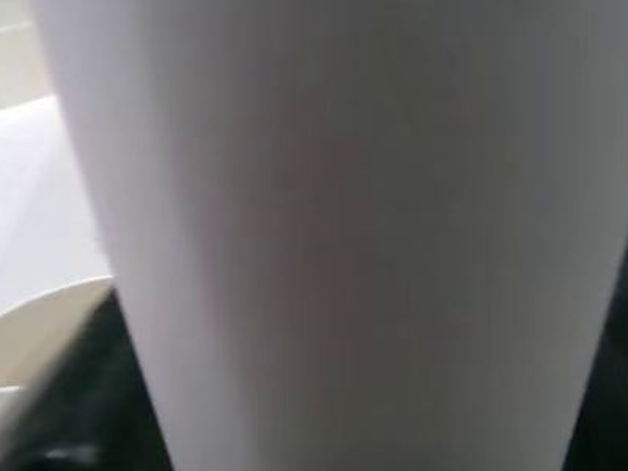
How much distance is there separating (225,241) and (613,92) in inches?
1.19

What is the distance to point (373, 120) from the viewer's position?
4.1 centimetres

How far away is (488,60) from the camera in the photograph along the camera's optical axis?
0.039 meters

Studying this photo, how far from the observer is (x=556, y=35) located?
0.130 ft

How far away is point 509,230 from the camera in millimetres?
47

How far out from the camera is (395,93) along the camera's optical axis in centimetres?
4.0

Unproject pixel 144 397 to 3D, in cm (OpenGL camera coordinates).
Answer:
(-1.6, -1.6, -6.4)

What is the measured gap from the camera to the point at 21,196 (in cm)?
27.4

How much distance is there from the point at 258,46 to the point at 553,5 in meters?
0.019

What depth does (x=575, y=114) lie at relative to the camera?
4.3cm

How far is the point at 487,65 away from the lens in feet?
0.130

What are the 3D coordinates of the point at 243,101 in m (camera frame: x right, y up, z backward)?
(-0.005, 0.009, -0.041)

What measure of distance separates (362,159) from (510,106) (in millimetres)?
11

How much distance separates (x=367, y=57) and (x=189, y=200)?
0.017 metres

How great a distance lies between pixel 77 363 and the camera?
0.066m

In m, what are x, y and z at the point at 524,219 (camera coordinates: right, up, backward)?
(0.016, 0.001, -0.047)

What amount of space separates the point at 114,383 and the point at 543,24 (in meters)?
0.050
